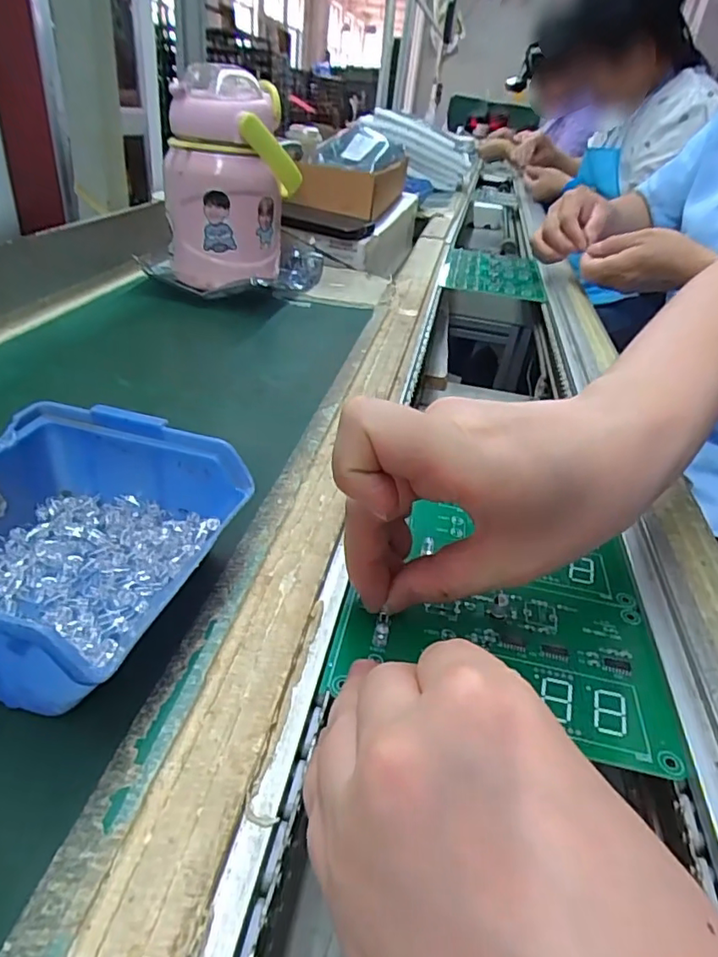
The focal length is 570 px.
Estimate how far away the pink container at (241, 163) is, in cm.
50.8
